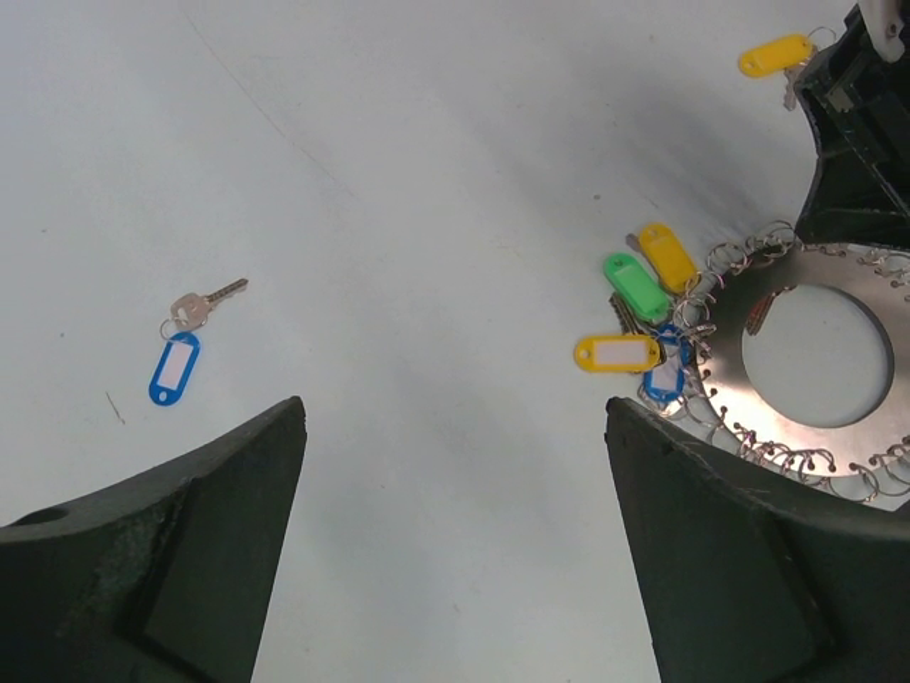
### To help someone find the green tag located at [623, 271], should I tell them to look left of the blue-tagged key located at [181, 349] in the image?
no

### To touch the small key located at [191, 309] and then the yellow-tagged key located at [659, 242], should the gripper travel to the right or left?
right

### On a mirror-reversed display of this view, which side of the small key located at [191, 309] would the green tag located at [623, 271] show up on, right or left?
left

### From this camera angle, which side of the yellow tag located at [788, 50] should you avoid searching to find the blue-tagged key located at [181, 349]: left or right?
right

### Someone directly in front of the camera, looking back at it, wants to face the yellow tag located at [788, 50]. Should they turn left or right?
left

